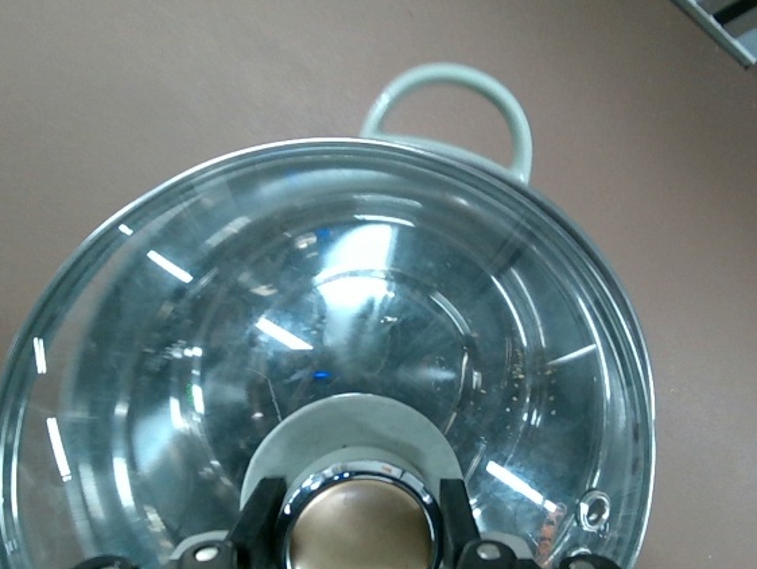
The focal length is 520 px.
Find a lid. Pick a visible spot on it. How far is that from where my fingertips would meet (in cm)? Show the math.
Where the fingertips would meet: at (360, 506), depth ~ 16.4 cm
Lid: at (291, 275), depth ~ 18.6 cm
Forward = object depth - fingertip depth = 18.6 - 16.4 = 2.2 cm
Right of the fingertips ~ -2.6 cm
Down from the fingertips ~ -7.4 cm
Total distance = sqrt(forward**2 + right**2 + down**2) = sqrt(2.2**2 + (-2.6)**2 + (-7.4)**2) = 8.1 cm
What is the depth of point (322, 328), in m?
0.193
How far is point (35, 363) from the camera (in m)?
0.165
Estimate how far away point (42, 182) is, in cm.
31.0
